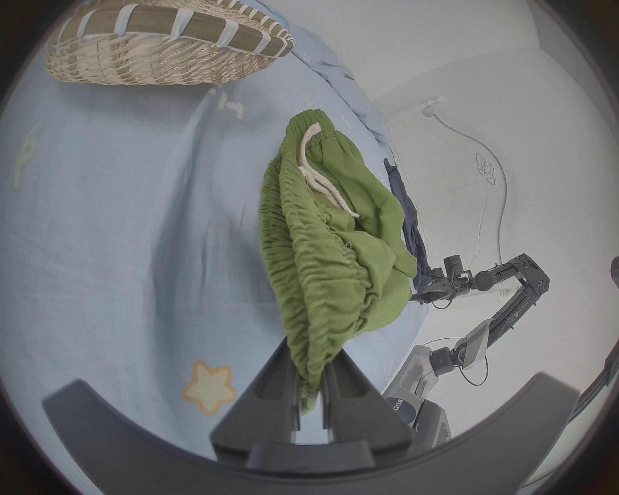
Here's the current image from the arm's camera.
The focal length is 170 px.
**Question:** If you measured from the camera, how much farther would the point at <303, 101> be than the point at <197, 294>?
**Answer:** roughly 17.1 cm

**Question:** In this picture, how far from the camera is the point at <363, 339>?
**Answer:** roughly 21.3 cm

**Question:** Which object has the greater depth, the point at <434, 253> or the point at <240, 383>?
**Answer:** the point at <434, 253>

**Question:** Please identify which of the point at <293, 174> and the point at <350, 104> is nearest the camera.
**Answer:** the point at <293, 174>

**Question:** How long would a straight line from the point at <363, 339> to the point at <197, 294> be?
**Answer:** roughly 21.5 cm

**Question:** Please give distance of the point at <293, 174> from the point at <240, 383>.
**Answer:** roughly 14.3 cm

